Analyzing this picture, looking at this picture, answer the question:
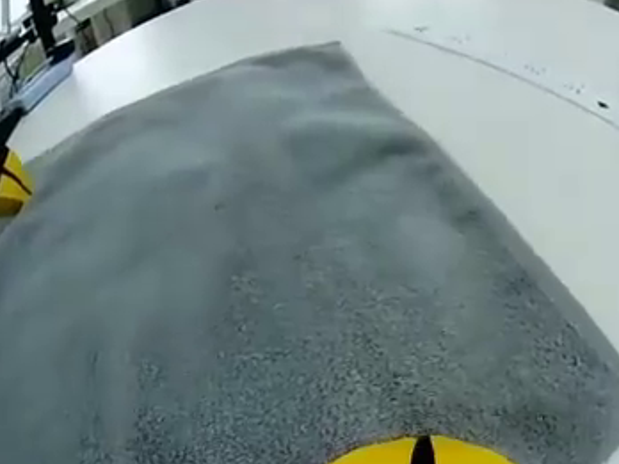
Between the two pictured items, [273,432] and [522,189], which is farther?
[522,189]

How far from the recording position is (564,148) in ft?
0.651

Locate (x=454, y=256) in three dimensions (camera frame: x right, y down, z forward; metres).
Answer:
(0.059, 0.010, 0.146)

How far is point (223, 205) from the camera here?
19.0cm

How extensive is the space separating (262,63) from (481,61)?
0.192 m

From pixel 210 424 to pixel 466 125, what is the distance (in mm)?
218

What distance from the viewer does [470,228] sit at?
6.05 inches

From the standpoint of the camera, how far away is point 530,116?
0.224 m

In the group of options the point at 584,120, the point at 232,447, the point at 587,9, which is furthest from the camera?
the point at 587,9

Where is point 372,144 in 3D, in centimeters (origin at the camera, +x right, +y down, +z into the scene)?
(3.3, -4.8, 20.1)

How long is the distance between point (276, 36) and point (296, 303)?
32.4 centimetres

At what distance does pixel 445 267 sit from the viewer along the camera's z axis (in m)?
0.143

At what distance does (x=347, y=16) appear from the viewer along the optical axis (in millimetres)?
389

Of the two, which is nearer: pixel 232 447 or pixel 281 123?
pixel 232 447

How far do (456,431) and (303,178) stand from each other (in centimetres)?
13.8

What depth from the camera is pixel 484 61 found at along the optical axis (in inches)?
11.28

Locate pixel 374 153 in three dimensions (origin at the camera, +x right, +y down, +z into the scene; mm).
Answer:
(33, -42, 196)

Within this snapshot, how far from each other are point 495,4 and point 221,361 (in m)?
0.558

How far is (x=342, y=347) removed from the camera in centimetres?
13.1

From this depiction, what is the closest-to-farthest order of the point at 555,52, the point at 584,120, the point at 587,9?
the point at 584,120 < the point at 555,52 < the point at 587,9

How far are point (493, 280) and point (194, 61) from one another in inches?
14.00

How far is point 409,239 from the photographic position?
0.512 ft
